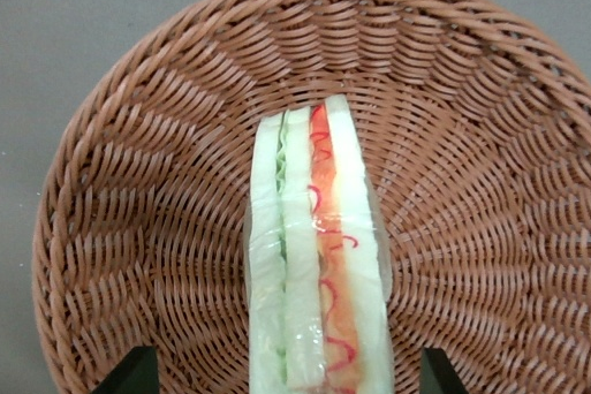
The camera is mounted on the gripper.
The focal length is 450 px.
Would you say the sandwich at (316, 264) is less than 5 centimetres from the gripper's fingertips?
yes
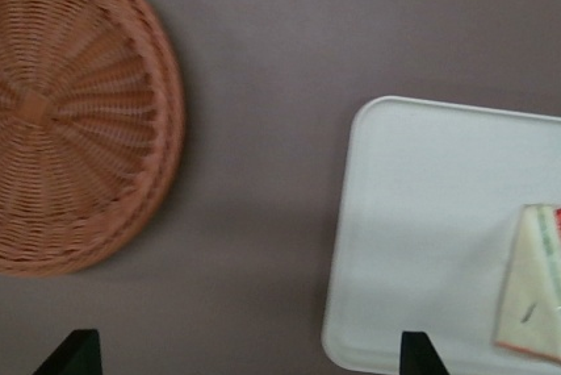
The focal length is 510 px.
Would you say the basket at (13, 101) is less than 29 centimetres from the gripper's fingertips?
no
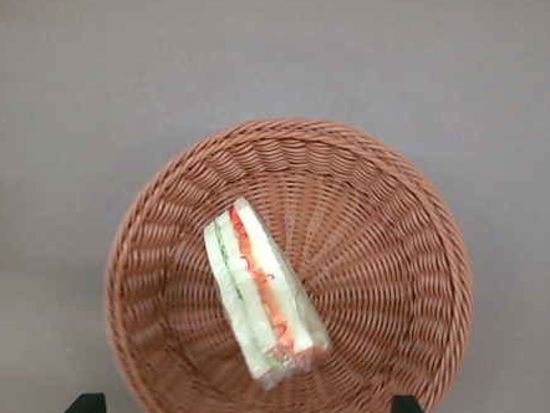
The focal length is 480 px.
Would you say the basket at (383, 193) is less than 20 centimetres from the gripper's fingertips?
no
